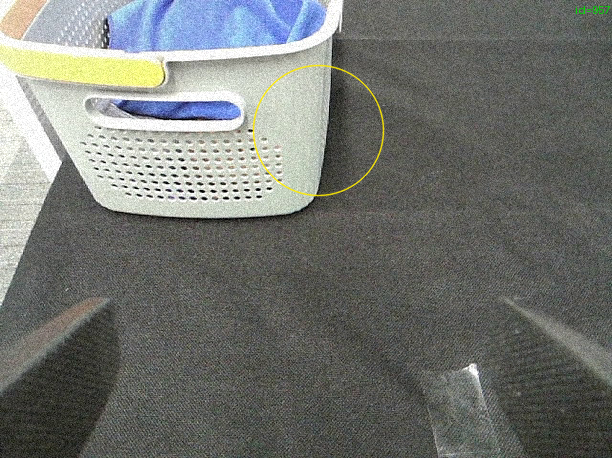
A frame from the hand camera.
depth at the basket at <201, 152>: 41 centimetres
